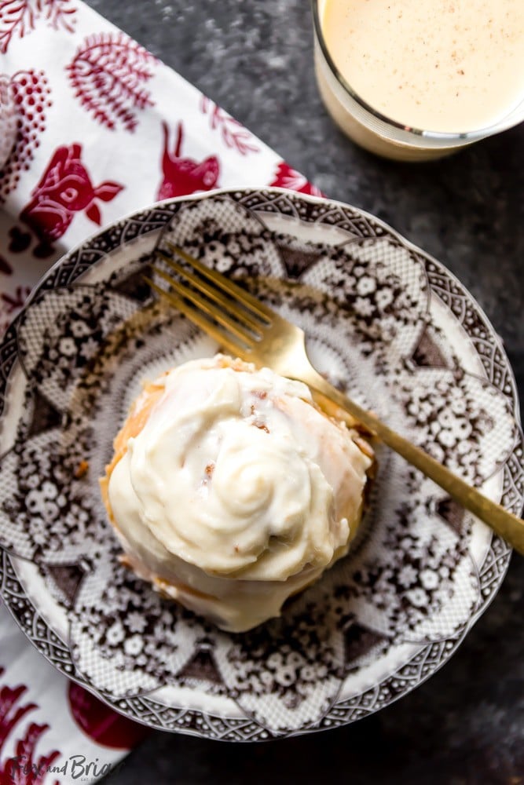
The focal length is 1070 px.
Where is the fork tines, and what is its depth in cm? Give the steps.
Position in the image: (210, 299)
Edge pixels: (157, 257), (261, 337)
Span in the image = √((261 - 157)² + (337 - 257)²) = 131 px
Real span ≈ 4.9 cm
Distance from the camera = focal length · real span / span in the image = 1070 · 4.9 / 131 = 40.0 cm
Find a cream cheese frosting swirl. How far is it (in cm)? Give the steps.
Position in the image: (234, 489)
Edge pixels: (185, 364), (279, 609)
Span in the image = √((279 - 185)² + (609 - 364)²) = 262 px
Real span ≈ 8.7 cm
Distance from the camera = focal length · real span / span in the image = 1070 · 8.7 / 262 = 35.5 cm
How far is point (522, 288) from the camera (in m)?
0.438
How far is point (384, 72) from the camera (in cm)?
38.6
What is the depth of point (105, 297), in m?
0.397
